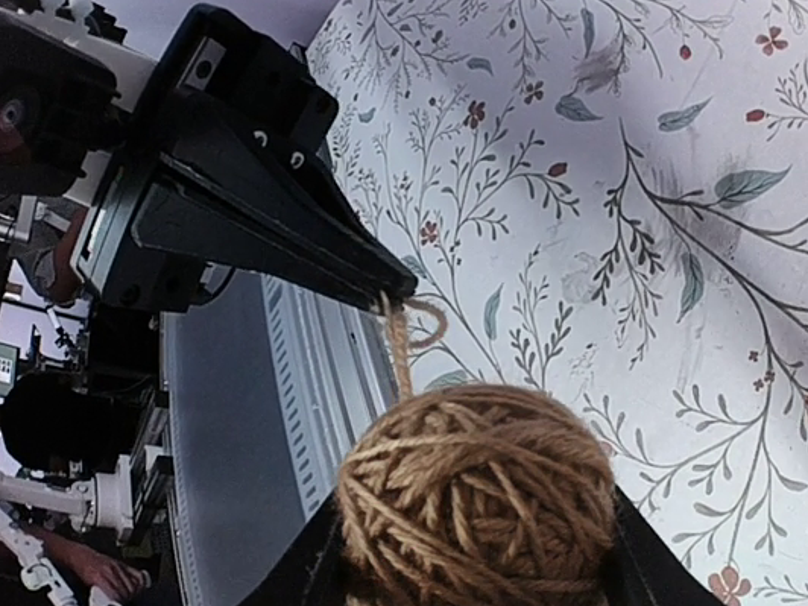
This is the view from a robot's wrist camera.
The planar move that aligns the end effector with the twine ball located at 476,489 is 0.1 centimeters left and 2.8 centimeters up.
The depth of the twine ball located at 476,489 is 6.6 centimeters.
